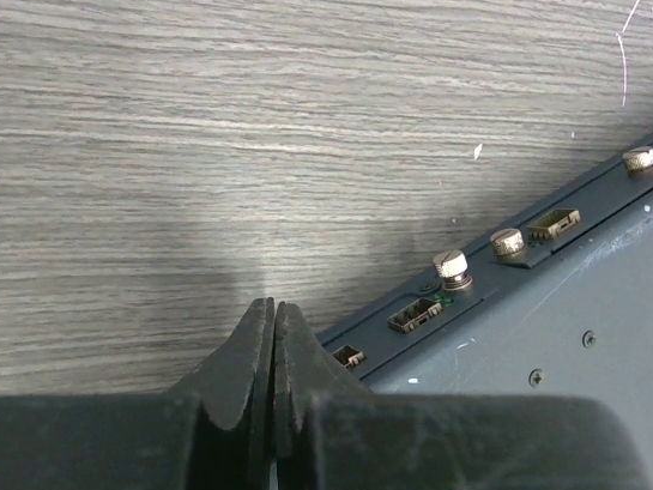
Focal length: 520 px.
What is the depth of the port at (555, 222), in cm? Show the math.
Real span: about 1.7 cm
Edge pixels: (531, 237), (576, 210)
Span in the image = sqrt((576 - 531)^2 + (237 - 210)^2) = 52 px
Distance from the camera = focal length * real span / span in the image = 520 * 1.7 / 52 = 17.0 cm
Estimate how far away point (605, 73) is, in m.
0.213
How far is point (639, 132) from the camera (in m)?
0.222
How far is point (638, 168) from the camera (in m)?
0.192
